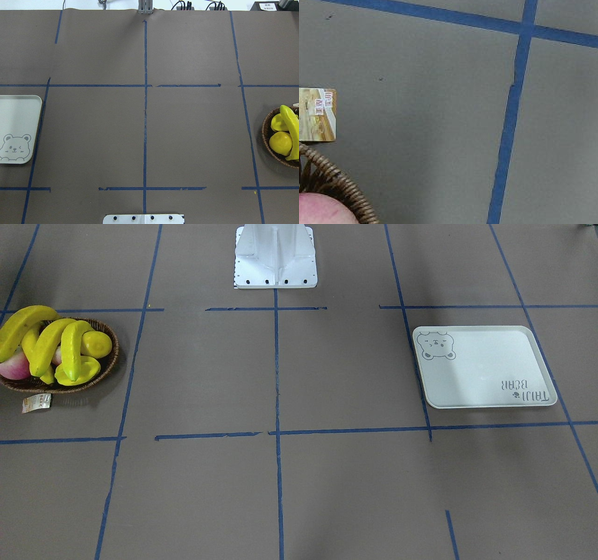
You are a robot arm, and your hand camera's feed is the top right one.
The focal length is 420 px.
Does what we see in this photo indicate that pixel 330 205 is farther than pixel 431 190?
No

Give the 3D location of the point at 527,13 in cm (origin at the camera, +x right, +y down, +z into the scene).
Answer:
(6.4, -8.0, 34.4)

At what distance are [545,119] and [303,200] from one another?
0.626 feet

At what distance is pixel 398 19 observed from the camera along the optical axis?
0.35m

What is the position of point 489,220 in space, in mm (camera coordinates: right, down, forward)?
(33, 89, 332)

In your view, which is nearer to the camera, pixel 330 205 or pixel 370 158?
pixel 330 205

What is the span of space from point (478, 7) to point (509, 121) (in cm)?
9.6

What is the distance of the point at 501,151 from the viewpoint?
336 mm

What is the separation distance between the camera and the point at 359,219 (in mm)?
296

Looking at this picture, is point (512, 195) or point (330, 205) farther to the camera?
point (512, 195)

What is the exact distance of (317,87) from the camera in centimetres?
34.8

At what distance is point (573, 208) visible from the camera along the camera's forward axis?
0.33m

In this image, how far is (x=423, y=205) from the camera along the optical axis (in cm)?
33.5

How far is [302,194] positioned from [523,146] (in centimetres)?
17.0

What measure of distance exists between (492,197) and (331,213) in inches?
5.00

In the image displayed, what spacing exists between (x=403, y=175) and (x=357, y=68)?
0.10 metres

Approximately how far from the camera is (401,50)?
0.35 metres

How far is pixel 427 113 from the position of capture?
341 millimetres

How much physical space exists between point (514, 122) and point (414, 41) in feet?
0.34

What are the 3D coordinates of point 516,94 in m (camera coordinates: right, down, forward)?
(0.055, -0.015, 0.339)

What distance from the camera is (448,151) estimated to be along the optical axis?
1.109ft
